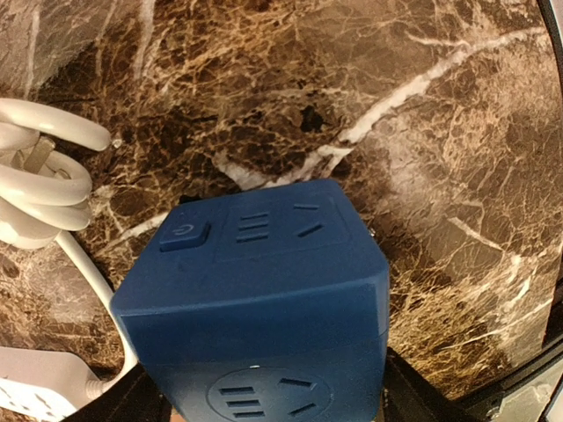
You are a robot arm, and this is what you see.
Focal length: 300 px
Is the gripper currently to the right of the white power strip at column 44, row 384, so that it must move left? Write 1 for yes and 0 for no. 1
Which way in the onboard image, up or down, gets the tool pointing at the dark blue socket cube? up
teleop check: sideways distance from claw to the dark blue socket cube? left by 0.004 m
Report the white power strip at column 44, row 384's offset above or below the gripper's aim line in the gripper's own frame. down by 0.056 m
